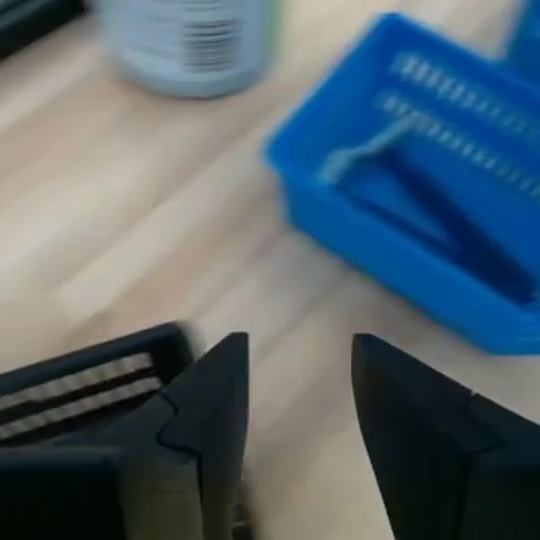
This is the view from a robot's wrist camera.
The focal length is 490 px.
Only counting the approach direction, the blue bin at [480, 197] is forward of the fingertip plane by 0.167 m.
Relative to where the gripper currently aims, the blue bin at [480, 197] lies 0.110 m right and 0.005 m up.
